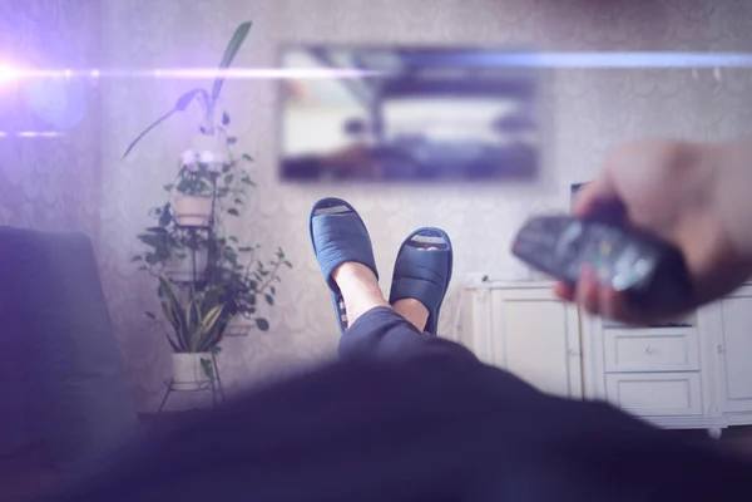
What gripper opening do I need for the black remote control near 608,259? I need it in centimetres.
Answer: Approximately 4.8 cm.
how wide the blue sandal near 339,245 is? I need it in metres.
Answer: Around 0.098 m, I'd say.
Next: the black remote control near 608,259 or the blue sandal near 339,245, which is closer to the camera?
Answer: The black remote control.
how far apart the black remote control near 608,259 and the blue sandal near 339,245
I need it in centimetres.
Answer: Estimated: 73.1 cm.
